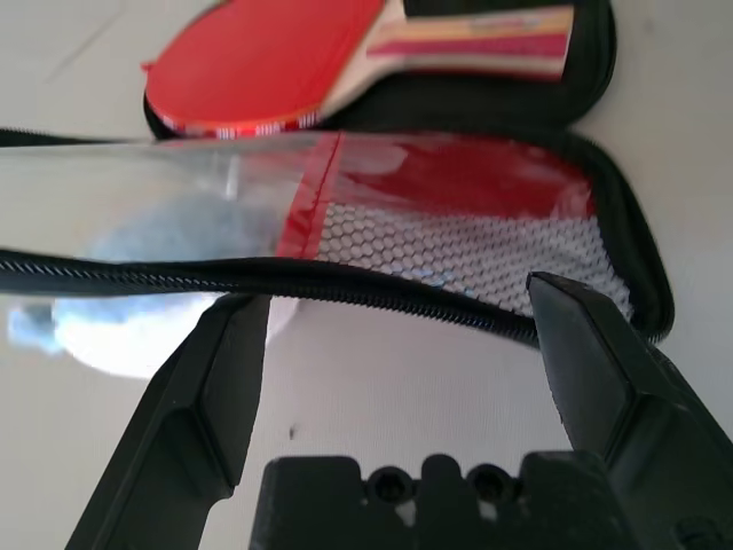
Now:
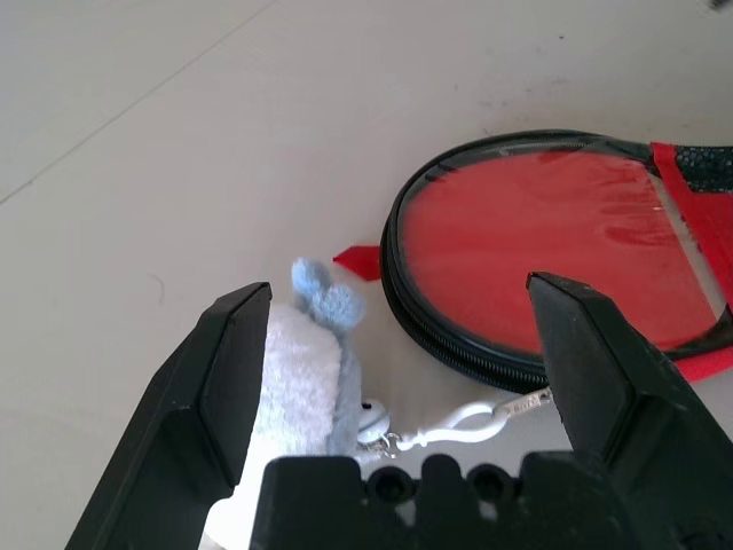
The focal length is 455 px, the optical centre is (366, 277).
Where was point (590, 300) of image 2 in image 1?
on the gripper
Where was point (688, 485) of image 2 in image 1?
on the gripper
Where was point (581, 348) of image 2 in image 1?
on the gripper
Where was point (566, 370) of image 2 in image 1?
on the gripper
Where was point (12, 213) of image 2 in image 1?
[93, 42]
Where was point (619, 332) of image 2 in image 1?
on the gripper
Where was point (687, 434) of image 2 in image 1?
on the gripper
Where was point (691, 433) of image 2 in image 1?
on the gripper
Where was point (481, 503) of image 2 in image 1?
on the gripper
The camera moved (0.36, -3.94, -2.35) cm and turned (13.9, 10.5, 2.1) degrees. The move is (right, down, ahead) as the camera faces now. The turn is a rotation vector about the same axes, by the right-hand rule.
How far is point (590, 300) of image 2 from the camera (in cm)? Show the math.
Match in image 1: it moves with the camera, so can't triangulate
Depth ≈ 9.7 cm
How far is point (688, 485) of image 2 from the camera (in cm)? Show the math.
Match in image 1: it moves with the camera, so can't triangulate
Depth ≈ 6.8 cm
